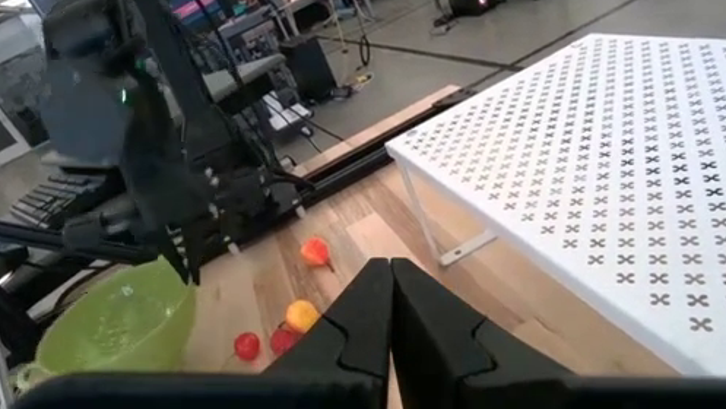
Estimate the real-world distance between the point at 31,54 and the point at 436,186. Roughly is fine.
526 cm
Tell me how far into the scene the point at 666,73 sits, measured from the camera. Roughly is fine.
32 cm
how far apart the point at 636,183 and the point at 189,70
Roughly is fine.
53 cm
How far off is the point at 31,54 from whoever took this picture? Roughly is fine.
430 cm
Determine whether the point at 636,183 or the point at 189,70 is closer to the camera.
The point at 636,183
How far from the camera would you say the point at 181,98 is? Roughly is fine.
60 cm
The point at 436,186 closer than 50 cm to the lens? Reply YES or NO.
YES
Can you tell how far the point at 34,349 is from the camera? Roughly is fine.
63 cm
